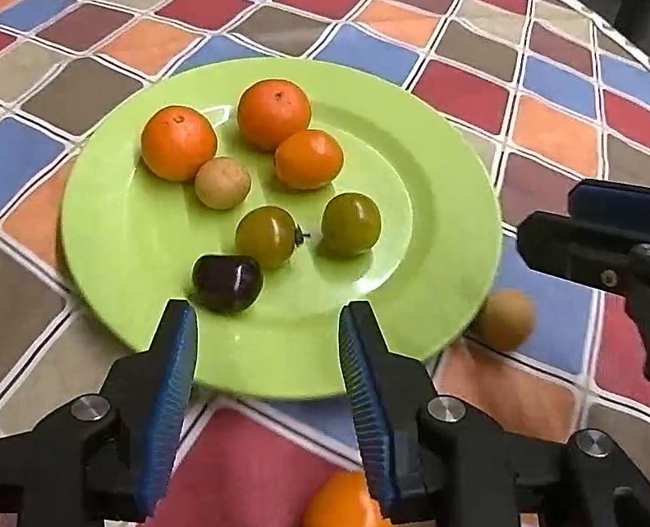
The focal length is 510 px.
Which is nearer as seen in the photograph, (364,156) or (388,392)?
(388,392)

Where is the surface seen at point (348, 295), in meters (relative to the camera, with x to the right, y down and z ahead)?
(0.010, 0.014, 0.222)

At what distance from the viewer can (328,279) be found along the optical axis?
226 millimetres

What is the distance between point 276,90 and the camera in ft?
0.822

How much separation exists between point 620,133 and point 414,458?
1.176 feet

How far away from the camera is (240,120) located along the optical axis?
0.254 metres

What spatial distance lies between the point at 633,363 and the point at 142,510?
239 millimetres

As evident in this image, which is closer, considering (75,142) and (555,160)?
(75,142)

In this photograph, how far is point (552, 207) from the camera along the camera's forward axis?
27.7 cm

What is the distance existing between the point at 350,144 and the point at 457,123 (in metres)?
0.082

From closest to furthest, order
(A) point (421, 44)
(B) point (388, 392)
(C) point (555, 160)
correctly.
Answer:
(B) point (388, 392), (C) point (555, 160), (A) point (421, 44)

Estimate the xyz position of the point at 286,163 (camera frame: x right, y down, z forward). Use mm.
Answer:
(-19, -48, 239)

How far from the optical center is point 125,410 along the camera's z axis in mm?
82

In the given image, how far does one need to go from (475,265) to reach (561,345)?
0.199ft

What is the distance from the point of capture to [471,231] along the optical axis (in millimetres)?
236

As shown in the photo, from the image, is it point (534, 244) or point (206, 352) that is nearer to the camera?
point (534, 244)

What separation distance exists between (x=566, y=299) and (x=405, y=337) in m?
0.100

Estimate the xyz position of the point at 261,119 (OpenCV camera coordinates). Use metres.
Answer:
(-0.032, -0.073, 0.248)

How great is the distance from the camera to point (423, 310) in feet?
0.687

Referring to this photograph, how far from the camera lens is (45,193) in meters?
0.239

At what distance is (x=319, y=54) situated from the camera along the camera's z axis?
34.1cm

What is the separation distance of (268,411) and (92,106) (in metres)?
0.219

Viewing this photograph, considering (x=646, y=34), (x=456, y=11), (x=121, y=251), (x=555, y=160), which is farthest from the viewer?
(x=646, y=34)
